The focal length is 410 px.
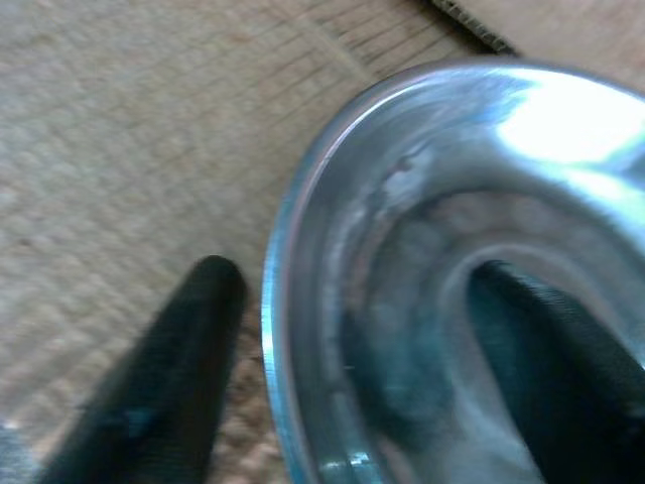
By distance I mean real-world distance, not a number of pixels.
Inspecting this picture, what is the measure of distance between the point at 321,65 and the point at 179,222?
0.253ft

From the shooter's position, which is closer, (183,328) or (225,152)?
(183,328)

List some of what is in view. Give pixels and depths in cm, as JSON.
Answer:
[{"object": "steel dish", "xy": [424, 263], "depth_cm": 12.2}]

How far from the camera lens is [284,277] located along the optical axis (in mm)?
85

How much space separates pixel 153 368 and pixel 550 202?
0.135 metres

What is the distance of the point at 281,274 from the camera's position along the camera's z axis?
0.280 feet

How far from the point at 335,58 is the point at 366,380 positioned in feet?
0.361

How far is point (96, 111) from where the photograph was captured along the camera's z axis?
4.55 inches

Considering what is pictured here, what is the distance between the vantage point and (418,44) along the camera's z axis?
6.32 inches

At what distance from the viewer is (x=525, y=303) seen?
0.264 feet

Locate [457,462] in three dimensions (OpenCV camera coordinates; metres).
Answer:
(0.033, 0.055, 0.099)

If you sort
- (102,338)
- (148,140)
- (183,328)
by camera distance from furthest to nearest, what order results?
(148,140)
(102,338)
(183,328)

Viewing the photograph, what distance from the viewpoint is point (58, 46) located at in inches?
4.75

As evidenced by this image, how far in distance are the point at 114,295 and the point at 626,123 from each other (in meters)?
0.156

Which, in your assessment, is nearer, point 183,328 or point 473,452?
point 183,328

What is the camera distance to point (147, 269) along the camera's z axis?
10.1 centimetres

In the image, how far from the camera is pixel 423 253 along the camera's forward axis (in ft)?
0.403

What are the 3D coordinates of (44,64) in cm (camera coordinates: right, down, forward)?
(-7.9, -5.0, 11.7)
